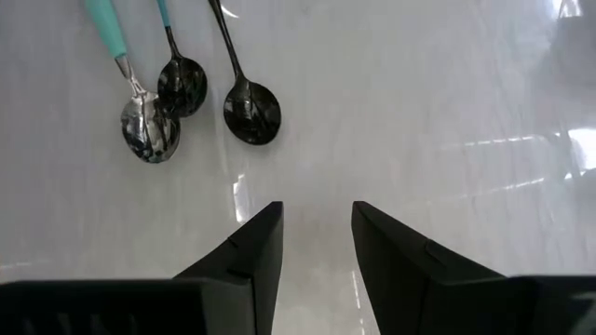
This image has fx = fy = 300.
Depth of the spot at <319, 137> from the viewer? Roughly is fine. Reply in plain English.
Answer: The spot at <319, 137> lies at roughly 0.22 m from the camera.
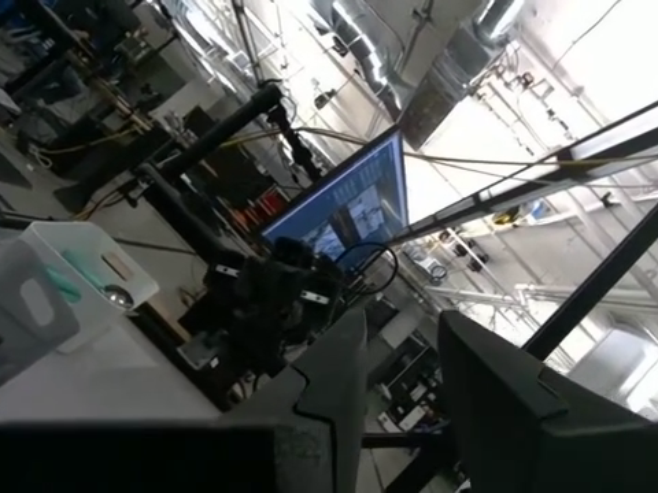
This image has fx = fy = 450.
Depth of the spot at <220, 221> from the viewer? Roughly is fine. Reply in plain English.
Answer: The spot at <220, 221> lies at roughly 1.25 m from the camera.
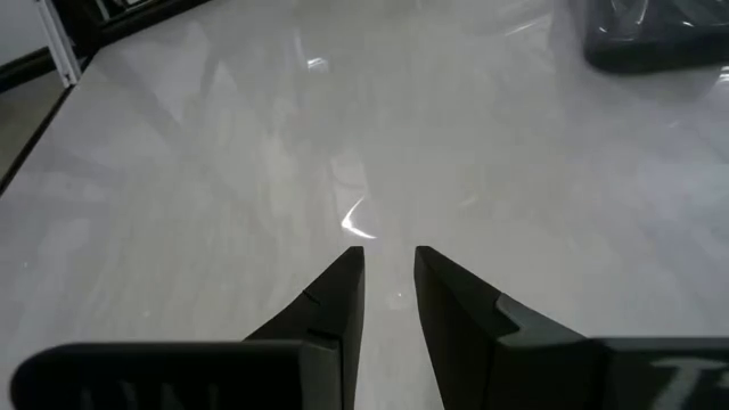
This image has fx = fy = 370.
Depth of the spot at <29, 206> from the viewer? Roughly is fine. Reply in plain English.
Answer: The spot at <29, 206> lies at roughly 0.32 m from the camera.
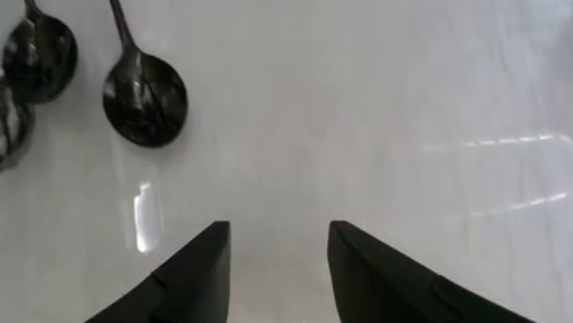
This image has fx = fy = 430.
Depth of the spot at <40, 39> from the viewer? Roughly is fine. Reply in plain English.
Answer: The spot at <40, 39> lies at roughly 0.18 m from the camera.
